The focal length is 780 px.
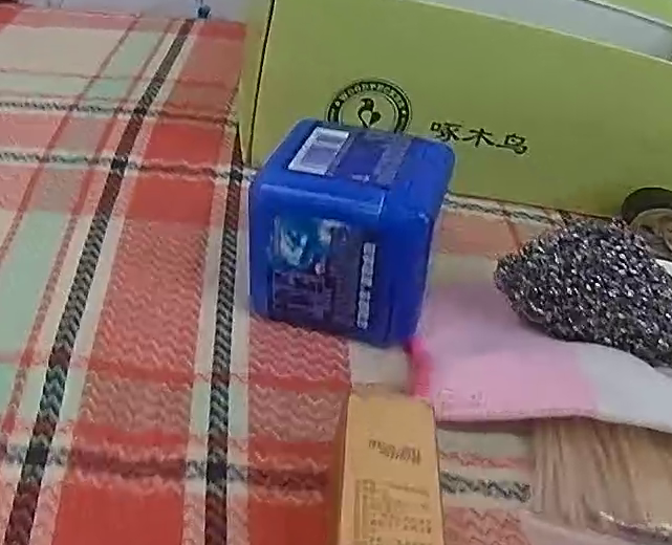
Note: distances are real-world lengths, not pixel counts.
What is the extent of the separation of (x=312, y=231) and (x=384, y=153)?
0.038 m

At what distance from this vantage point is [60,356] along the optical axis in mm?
227

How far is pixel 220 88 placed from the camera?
40.1 centimetres

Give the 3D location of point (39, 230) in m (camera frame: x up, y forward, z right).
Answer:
(0.019, 0.278, -0.111)

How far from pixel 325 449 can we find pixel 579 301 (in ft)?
0.330

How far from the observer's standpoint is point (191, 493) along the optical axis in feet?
0.643

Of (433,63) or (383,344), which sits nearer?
(383,344)

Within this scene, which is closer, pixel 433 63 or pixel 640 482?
pixel 640 482

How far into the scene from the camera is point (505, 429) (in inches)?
9.35

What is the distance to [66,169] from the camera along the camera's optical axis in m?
0.314

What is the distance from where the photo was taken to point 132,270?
0.268 m

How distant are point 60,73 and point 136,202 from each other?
13.6cm

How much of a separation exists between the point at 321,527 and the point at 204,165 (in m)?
0.188

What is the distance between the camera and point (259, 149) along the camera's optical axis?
33.0 cm

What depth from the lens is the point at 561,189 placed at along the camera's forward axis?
355 mm

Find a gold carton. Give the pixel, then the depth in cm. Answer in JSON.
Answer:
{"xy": [390, 540], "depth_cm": 14.7}

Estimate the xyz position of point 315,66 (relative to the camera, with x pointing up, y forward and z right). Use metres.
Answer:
(0.083, 0.307, -0.009)

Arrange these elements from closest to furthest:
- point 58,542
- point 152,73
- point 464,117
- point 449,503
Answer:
point 58,542 → point 449,503 → point 464,117 → point 152,73
